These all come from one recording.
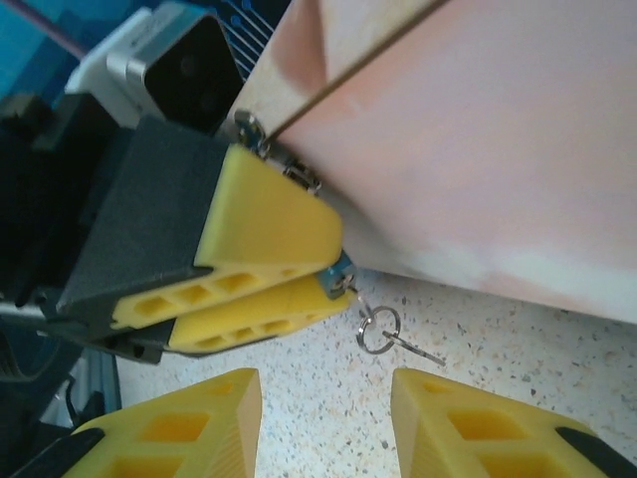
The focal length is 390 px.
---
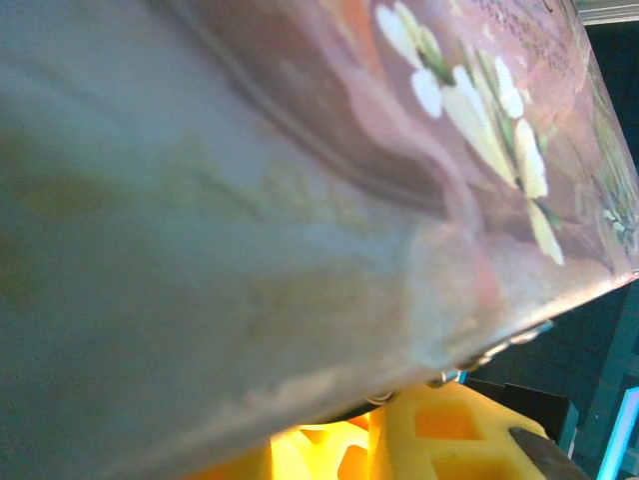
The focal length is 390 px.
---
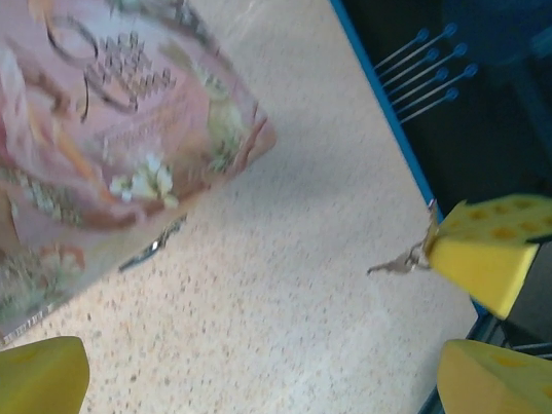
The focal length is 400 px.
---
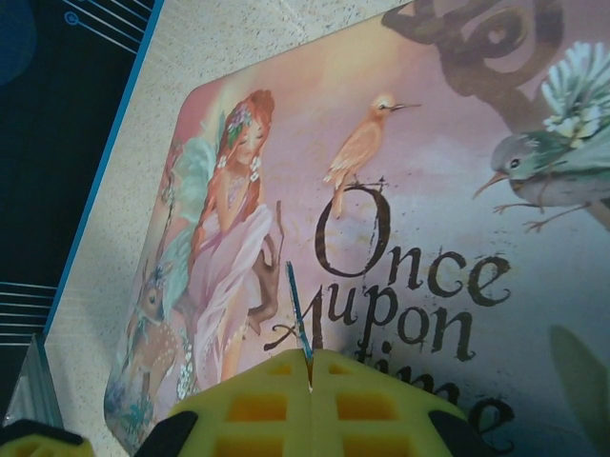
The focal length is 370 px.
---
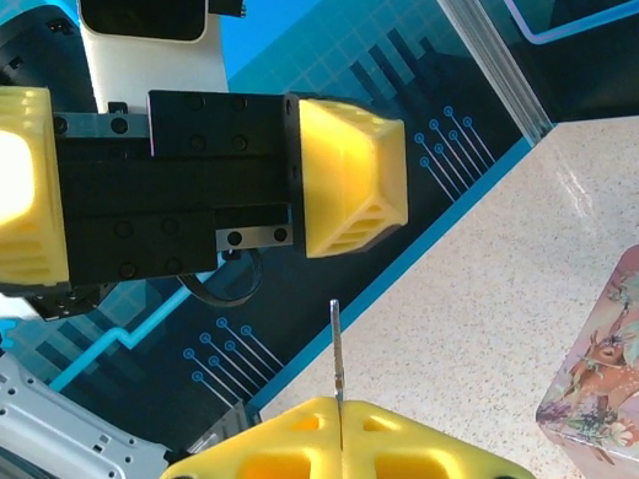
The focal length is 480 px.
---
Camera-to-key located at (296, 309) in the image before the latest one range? Roughly 4.5 inches.
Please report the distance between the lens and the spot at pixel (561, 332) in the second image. Roughly 23.3 inches.
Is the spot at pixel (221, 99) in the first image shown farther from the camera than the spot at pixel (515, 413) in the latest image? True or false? False.
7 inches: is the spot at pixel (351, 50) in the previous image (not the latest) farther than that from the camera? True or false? False.
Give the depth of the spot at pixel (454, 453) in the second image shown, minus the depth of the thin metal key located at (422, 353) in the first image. -5.4 inches.
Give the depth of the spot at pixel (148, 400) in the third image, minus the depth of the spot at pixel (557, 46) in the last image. -19.2 inches.
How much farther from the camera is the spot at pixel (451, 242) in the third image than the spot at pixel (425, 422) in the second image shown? 4.6 inches.
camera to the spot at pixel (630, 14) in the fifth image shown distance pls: Roughly 23.8 inches.
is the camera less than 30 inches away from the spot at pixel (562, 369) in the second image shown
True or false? True.
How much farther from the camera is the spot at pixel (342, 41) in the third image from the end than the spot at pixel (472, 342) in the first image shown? 19.4 inches.
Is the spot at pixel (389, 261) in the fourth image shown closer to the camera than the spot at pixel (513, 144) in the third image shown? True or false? True.
